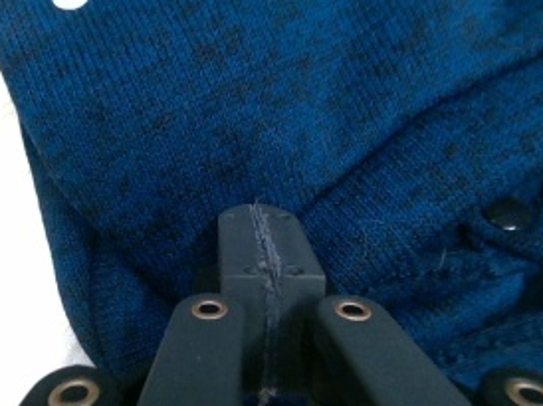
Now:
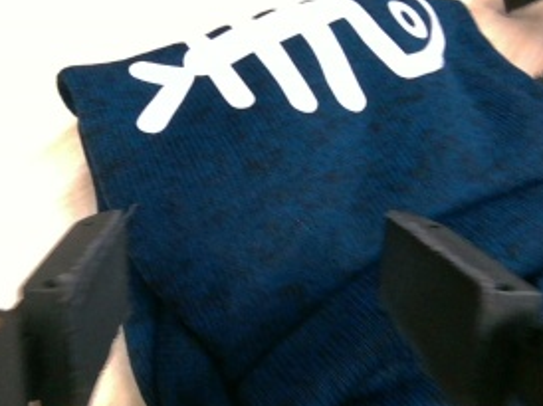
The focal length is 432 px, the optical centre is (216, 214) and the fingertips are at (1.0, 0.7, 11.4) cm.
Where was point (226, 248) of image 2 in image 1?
[174, 163]
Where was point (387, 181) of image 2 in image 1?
[372, 62]
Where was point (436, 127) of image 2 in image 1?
out of view
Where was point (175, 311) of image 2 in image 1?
[115, 246]
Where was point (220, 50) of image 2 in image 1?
out of view
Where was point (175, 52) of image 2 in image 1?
out of view
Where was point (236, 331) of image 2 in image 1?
[194, 264]
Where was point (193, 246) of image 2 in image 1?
[130, 162]
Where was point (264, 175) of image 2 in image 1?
[220, 63]
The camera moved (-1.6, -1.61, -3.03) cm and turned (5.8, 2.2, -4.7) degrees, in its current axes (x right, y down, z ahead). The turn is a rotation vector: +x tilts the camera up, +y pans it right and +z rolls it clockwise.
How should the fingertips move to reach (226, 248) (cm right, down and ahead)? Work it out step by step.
Same point in image 1: (174, 163)
Lens distortion: small
With the camera's turn undone = (174, 163) rotated by (-5.8, -2.2, 4.7) degrees = (160, 203)
Disparity in x = 160 − 226 = -66 px
Pixels from centre = 160 − 216 = -56 px
Depth = (focal length × move right − pixels from centre × move ahead) / disparity = (432 × (-1.6) − (-56) × (-3.03)) / (-66) = (-691.2 − 169.68) / (-66) = -860.88 / (-66) = 13.0 cm
Right of the camera = (x − centre x) × depth / focal length = (226 − 216) × 13.0 / 432 = 0.3 cm
Down from the camera = (y − centre y) × depth / focal length = (248 − 214) × 13.0 / 432 = 1.0 cm
From the fingertips = (right, down, depth) − fingertips = (0.3, 1.0, 13.0) − (1.0, 0.7, 11.4) = (-0.7, 0.3, 1.6) cm
Between the fingers? maybe
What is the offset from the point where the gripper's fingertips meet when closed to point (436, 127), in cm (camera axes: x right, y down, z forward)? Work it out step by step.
Same point in image 1: out of view, so can't triangulate
Depth by eye ≈ 14.9 cm
Right of the camera = (x − centre x) × depth / focal length = (436 − 216) × 14.9 / 432 = 7.6 cm
Down from the camera = (y − centre y) × depth / focal length = (127 − 214) × 14.9 / 432 = -3.0 cm
From the fingertips = (right, down, depth) − fingertips = (7.6, -3.0, 14.9) − (1.0, 0.7, 11.4) = (6.6, -3.7, 3.5) cm
Between the fingers? no
